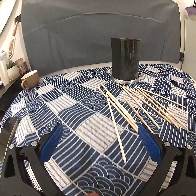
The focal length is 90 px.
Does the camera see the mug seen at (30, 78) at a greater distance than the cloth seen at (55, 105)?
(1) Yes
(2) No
(1) Yes
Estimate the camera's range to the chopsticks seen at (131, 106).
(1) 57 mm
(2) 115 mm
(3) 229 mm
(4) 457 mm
(3) 229 mm
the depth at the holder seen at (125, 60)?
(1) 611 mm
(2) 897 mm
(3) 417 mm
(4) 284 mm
(4) 284 mm
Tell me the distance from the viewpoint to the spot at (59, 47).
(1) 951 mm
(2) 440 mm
(2) 440 mm
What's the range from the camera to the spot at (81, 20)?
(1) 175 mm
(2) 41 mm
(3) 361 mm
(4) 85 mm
(3) 361 mm
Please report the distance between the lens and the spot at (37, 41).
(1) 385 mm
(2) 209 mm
(1) 385 mm
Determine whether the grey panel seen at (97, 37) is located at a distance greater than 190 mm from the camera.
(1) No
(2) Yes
(2) Yes
